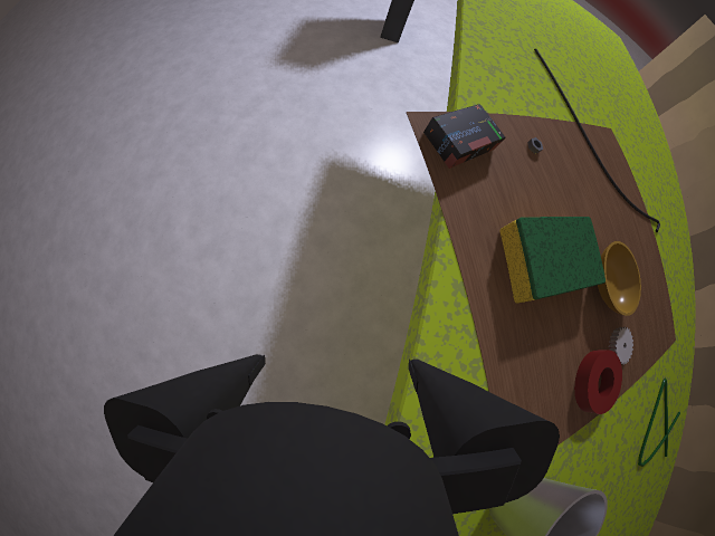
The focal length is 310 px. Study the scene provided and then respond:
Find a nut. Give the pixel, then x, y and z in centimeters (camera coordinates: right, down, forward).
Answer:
[535, 145], at (20.6, -14.1, 30.2)

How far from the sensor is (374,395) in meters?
0.875

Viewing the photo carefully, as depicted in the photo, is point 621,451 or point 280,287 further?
point 280,287

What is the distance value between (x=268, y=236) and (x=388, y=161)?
483mm

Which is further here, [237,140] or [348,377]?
[237,140]

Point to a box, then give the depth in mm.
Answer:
(464, 134), 253 mm

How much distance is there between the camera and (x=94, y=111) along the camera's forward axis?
35.06 inches

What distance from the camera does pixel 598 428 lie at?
0.247 meters

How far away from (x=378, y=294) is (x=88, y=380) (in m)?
1.013

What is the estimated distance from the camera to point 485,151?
27.5 cm

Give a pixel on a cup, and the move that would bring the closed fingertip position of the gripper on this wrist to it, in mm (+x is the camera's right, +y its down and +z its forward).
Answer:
(550, 507), offset (149, 135, 24)

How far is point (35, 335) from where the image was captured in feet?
2.248

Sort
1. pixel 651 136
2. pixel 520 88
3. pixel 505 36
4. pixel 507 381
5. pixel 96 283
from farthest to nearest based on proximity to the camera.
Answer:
pixel 96 283 → pixel 651 136 → pixel 505 36 → pixel 520 88 → pixel 507 381

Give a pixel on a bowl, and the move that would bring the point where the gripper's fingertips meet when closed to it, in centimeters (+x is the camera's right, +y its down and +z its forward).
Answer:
[620,279], offset (32.5, -2.5, 15.8)

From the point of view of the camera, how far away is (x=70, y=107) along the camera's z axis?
0.871 m

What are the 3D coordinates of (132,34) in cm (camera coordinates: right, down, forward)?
(-117.6, -122.2, 100.1)

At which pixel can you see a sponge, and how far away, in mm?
(551, 256), 234 mm

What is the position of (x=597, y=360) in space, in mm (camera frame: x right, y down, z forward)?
(239, 92, 239)

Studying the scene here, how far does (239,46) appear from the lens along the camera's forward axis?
41.88 inches

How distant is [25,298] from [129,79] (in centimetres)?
101.3

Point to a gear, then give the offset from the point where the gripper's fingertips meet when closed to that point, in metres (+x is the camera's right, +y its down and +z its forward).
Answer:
(621, 344), offset (0.310, 0.048, 0.135)

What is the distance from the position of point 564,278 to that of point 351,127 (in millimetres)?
988

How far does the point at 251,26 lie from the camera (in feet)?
3.617
